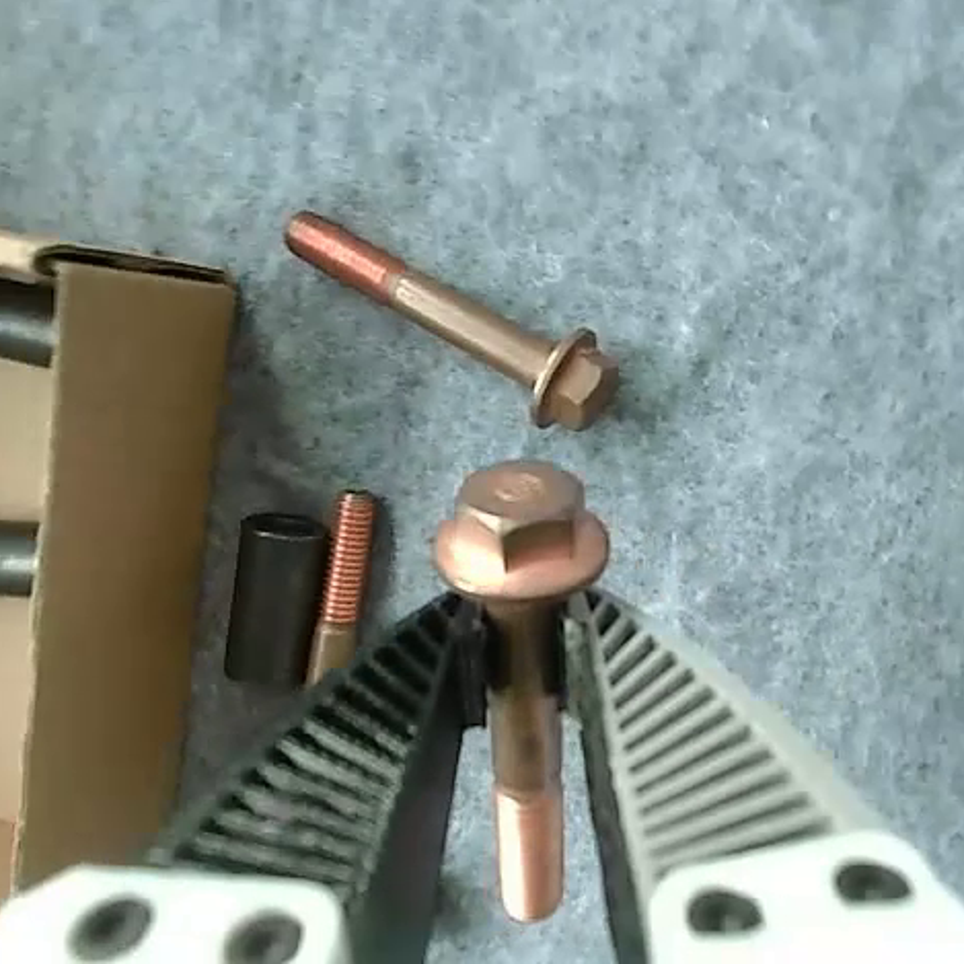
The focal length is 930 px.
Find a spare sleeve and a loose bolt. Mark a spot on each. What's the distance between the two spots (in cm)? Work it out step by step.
Spare sleeve: pixel (272, 627), depth ~ 19.4 cm
Loose bolt: pixel (459, 321), depth ~ 18.0 cm
Gap in the image plane ~ 7.4 cm
Depth gap = 19.4 - 18.0 = 1.4 cm
Total distance = sqrt(gap in the image plane**2 + depth gap**2) = sqrt(7.4**2 + 1.4**2) = 7.5 cm
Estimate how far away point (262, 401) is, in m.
0.204
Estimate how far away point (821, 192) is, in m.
0.168
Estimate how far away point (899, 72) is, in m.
0.162
